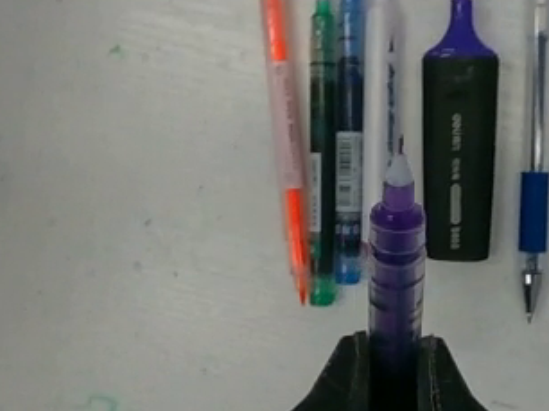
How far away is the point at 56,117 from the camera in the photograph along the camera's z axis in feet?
1.020

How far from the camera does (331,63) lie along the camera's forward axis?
263 millimetres

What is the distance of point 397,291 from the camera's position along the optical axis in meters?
0.119

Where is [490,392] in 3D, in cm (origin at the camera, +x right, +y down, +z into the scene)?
(8.2, 7.1, 25.8)

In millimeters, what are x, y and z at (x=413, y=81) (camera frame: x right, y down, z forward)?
(51, -46, 258)

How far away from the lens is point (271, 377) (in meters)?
0.288

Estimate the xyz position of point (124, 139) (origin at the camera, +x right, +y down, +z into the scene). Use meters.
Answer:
(-0.059, -0.027, 0.301)

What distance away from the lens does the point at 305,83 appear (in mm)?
272

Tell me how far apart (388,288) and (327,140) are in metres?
0.151

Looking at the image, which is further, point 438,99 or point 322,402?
point 438,99

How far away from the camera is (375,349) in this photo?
0.417ft

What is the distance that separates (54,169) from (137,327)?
2.92 inches

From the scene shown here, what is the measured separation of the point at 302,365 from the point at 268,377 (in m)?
0.016

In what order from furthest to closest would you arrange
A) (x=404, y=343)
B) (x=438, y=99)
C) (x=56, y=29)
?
1. (x=56, y=29)
2. (x=438, y=99)
3. (x=404, y=343)

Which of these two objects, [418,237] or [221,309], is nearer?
[418,237]

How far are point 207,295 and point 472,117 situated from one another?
0.423ft

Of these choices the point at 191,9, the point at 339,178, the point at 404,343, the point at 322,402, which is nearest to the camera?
the point at 322,402

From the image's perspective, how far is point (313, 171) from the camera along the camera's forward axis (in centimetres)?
26.6

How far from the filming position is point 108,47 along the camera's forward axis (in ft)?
0.985

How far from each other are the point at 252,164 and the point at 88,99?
0.075m

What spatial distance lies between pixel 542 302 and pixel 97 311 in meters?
0.183

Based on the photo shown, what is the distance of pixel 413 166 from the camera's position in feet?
0.856

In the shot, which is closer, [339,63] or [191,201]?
[339,63]
